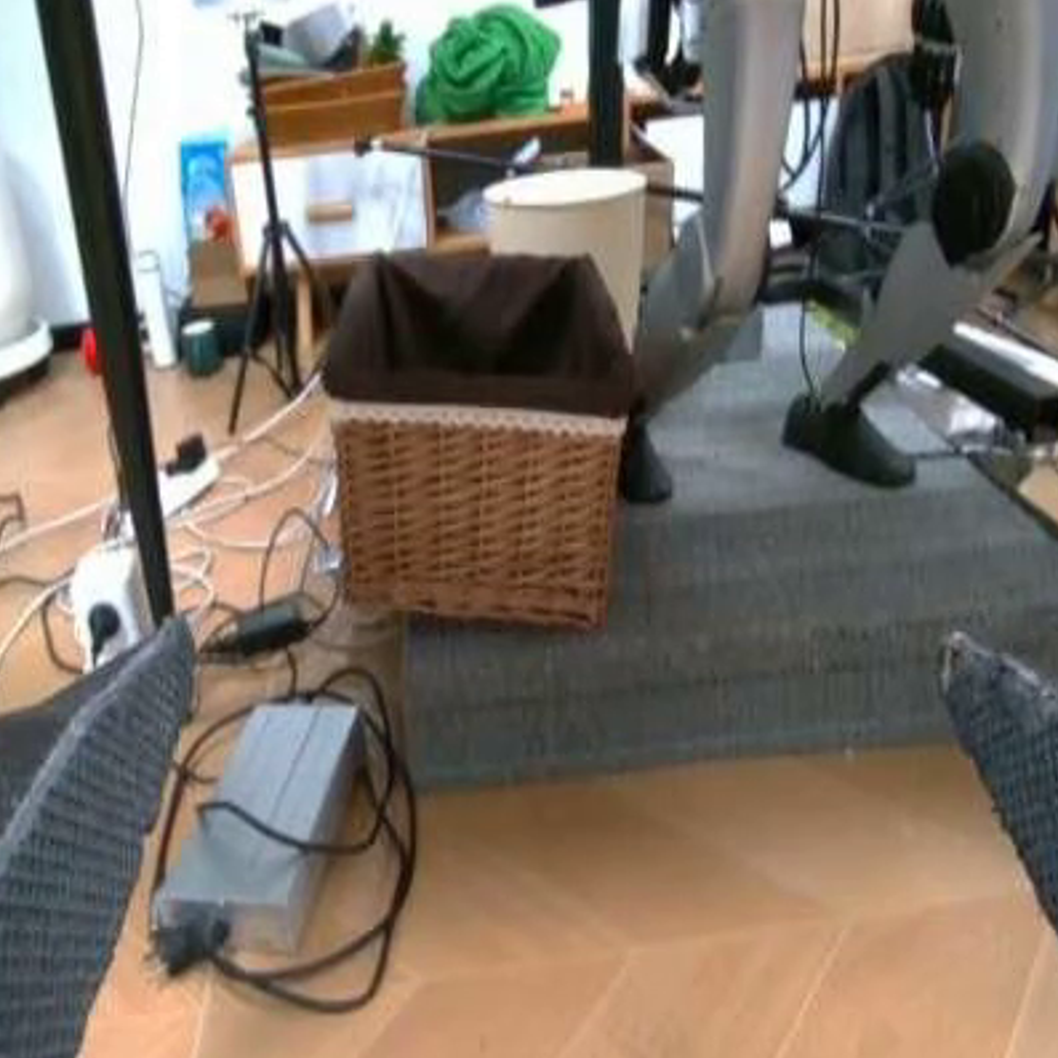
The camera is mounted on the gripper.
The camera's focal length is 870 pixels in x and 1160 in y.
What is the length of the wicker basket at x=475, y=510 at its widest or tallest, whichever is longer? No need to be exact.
29 centimetres
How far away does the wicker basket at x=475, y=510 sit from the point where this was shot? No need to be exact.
92 centimetres
